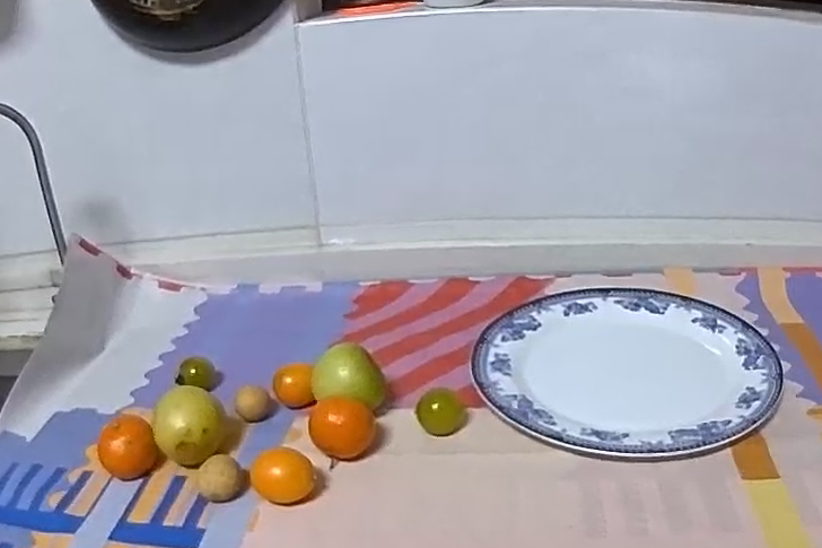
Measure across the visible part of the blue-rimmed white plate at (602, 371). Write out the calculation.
Real size ≈ 21.6 cm
Edge pixels: (472, 362), (782, 384)
Size in the image = √((782 − 472)² + (384 − 362)²) = 311 px
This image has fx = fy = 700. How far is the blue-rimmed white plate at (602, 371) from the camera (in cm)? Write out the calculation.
Depth = focal length × real size / size in the image = 700 × 21.6 / 311 = 48.6 cm
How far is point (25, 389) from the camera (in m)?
0.488
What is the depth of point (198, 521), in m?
0.367
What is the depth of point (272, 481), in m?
0.372
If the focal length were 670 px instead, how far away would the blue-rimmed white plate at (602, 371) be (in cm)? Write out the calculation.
Depth = focal length × real size / size in the image = 670 × 21.6 / 311 = 46.5 cm
